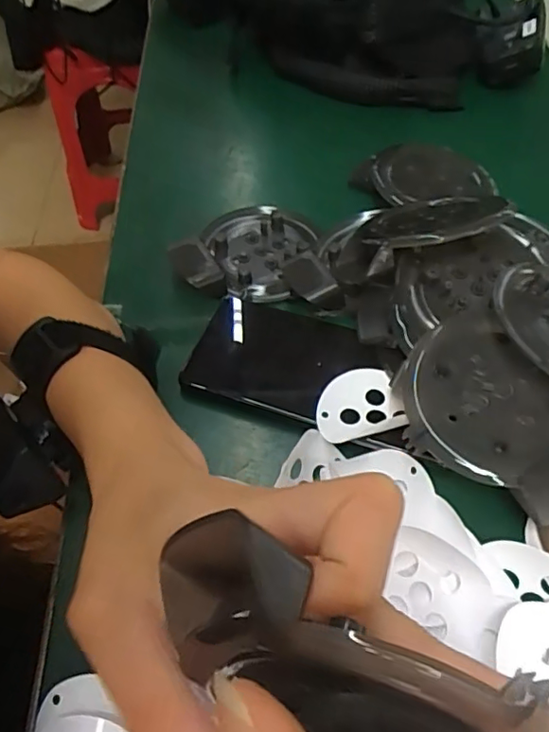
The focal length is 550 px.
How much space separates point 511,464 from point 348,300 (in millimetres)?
140

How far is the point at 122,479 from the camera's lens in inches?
7.54

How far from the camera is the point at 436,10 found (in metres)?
0.464

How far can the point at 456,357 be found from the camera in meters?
0.274

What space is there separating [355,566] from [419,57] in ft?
1.634

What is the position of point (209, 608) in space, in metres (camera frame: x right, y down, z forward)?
(-0.016, 0.062, 0.141)

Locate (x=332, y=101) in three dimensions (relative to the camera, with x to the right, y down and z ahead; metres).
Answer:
(0.052, -0.237, 0.494)

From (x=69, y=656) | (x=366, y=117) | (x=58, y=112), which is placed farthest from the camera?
(x=58, y=112)

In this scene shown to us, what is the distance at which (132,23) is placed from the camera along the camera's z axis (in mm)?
1180

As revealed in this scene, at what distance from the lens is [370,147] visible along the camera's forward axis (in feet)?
1.450

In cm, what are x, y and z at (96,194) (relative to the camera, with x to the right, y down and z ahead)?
(-47.0, -45.3, 145.7)

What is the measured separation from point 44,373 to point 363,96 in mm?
385

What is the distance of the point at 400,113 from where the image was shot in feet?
1.588

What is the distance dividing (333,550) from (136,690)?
0.065 metres

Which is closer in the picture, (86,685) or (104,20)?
(86,685)

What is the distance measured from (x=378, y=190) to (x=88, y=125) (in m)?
1.575

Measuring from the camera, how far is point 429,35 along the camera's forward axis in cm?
47.0

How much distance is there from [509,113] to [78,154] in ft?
3.949

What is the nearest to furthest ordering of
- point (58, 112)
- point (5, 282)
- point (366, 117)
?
1. point (5, 282)
2. point (366, 117)
3. point (58, 112)

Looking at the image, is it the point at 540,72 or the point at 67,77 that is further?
the point at 67,77

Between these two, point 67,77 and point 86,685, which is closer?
point 86,685

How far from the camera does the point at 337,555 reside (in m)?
0.122

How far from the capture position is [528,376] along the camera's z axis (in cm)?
26.1
